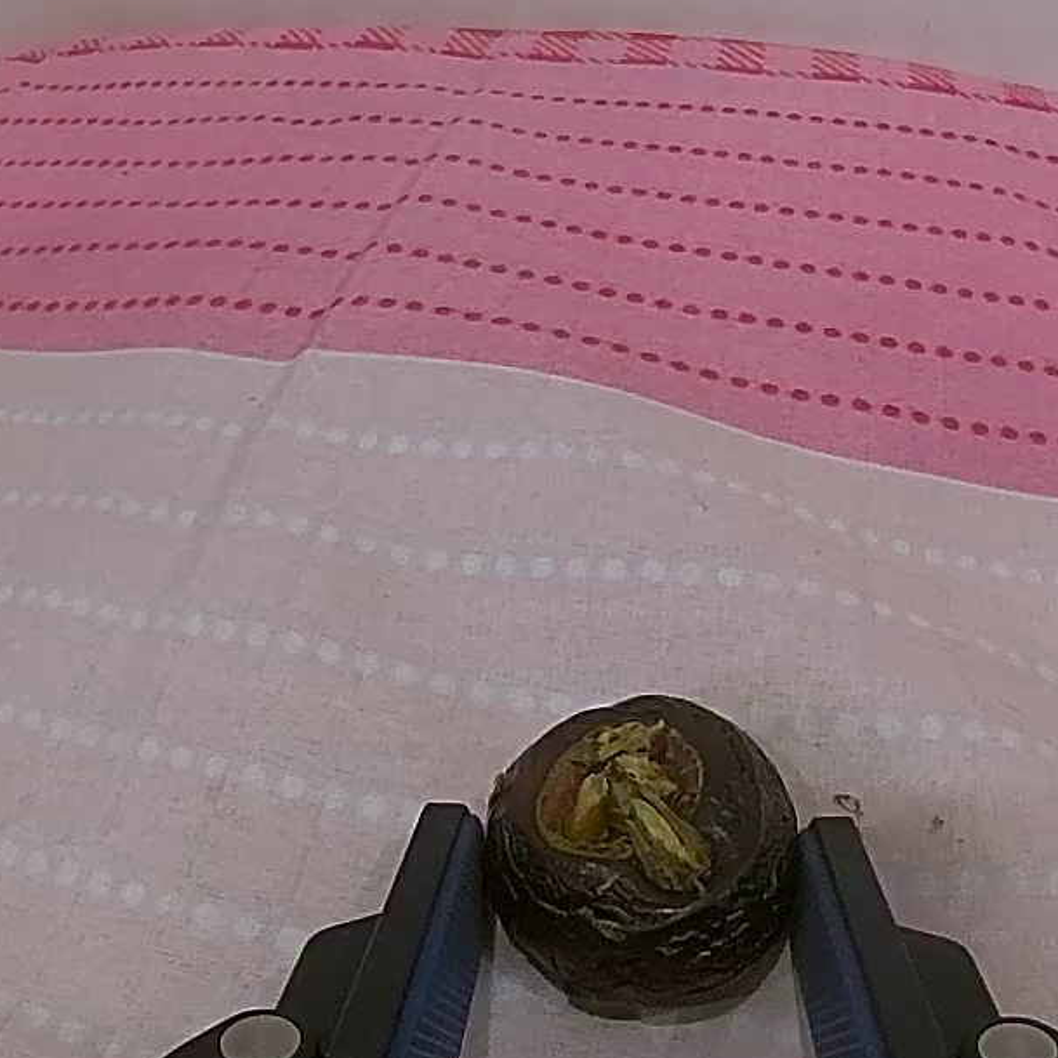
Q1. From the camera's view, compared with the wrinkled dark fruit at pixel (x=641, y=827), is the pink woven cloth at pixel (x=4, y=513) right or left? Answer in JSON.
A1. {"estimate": "left"}

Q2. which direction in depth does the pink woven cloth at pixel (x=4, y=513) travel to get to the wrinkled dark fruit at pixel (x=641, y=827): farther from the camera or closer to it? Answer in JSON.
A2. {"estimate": "closer"}

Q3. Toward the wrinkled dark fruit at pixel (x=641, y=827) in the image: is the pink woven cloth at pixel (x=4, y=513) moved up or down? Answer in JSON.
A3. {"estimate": "down"}

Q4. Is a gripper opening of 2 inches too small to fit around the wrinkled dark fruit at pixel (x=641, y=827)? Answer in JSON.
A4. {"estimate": false}

